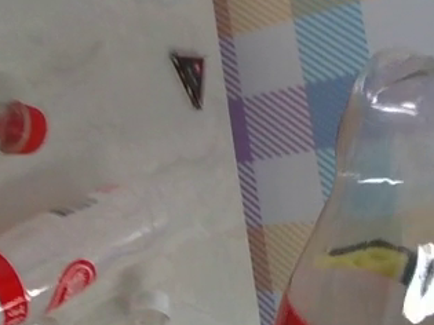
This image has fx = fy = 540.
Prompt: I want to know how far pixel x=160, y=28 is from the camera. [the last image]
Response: 542 mm from the camera.

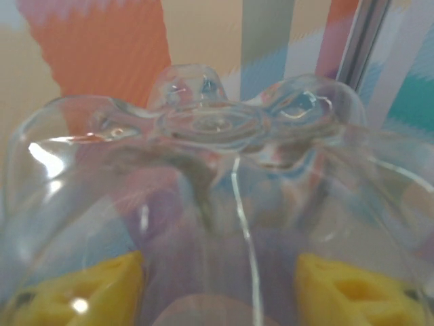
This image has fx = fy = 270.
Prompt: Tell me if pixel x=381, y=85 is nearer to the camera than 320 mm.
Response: nope

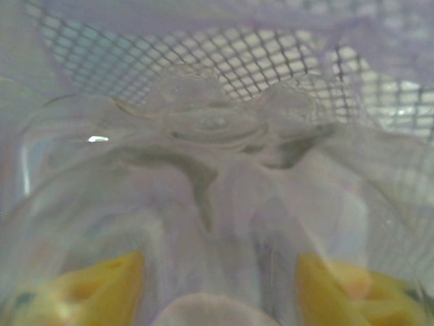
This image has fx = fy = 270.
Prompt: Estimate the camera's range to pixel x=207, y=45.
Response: 317 mm.

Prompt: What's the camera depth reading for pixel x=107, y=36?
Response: It's 294 mm away.

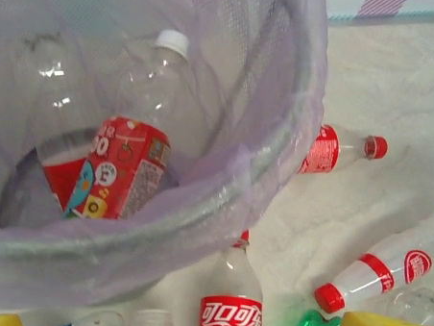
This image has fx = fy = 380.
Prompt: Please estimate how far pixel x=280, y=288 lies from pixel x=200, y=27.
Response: It's about 293 mm.

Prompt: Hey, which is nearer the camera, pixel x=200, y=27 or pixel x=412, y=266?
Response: Pixel x=200, y=27 is nearer.

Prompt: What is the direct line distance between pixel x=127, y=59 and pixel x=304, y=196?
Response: approx 278 mm

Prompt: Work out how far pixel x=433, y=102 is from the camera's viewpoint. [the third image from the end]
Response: Its depth is about 431 mm.

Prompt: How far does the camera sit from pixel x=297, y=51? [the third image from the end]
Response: Pixel x=297, y=51 sits about 339 mm away.

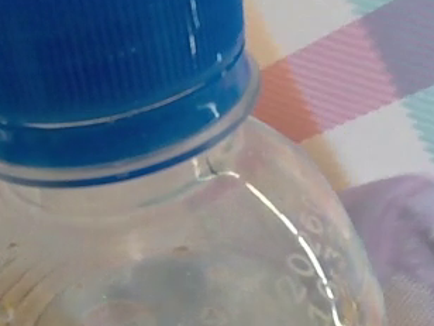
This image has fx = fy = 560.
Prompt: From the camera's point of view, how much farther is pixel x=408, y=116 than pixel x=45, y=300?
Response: My estimate is 484 mm.

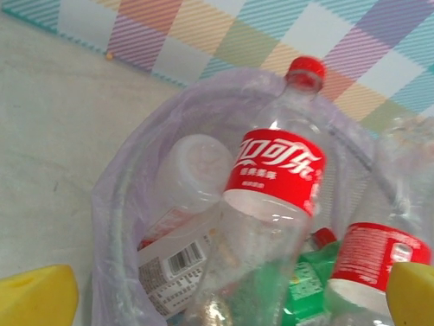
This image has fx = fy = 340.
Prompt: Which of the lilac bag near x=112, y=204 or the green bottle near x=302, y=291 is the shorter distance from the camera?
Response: Should be the lilac bag.

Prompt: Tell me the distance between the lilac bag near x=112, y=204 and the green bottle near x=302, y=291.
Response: ~164 mm

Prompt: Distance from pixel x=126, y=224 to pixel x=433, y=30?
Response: Just about 591 mm.

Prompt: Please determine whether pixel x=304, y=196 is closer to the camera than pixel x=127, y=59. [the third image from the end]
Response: nope

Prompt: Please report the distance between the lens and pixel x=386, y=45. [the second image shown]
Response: 438 mm or so.

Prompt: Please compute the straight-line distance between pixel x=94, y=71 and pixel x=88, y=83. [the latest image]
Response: roughly 30 mm

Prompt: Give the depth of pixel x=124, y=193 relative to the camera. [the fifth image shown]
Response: Around 66 mm.

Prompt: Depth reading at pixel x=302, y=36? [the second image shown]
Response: It's roughly 329 mm from the lens.

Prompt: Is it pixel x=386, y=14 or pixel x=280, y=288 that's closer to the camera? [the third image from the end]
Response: Pixel x=280, y=288 is closest.

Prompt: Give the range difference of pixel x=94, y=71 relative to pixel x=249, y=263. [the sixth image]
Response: Pixel x=94, y=71 is farther by 376 mm.

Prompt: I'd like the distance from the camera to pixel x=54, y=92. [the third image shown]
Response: 277 mm from the camera.

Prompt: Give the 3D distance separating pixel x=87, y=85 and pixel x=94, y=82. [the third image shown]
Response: I'd say 9 mm.

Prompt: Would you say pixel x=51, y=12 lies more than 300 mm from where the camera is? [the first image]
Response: yep

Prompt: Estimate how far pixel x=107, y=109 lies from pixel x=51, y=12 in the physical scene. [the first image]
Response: Best guess: 90 mm.

